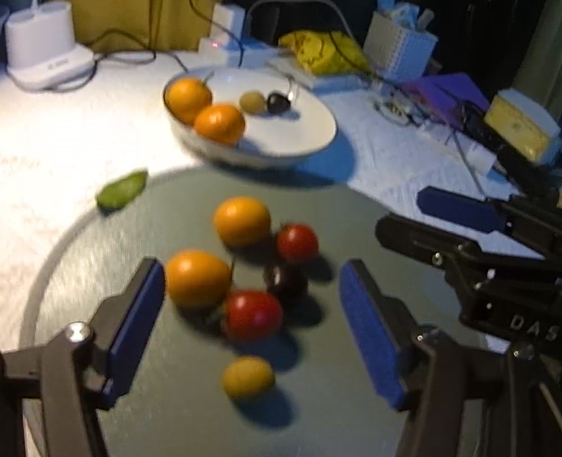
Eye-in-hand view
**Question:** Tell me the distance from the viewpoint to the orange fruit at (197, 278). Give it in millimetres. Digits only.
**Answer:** 173

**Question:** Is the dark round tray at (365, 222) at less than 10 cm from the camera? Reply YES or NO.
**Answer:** NO

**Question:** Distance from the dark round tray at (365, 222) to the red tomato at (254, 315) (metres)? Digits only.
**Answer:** 0.150

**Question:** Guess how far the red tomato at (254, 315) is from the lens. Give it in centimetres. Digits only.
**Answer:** 17.2

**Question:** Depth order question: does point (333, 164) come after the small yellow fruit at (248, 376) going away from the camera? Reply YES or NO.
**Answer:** YES

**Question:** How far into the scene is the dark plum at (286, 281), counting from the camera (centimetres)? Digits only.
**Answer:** 19.8

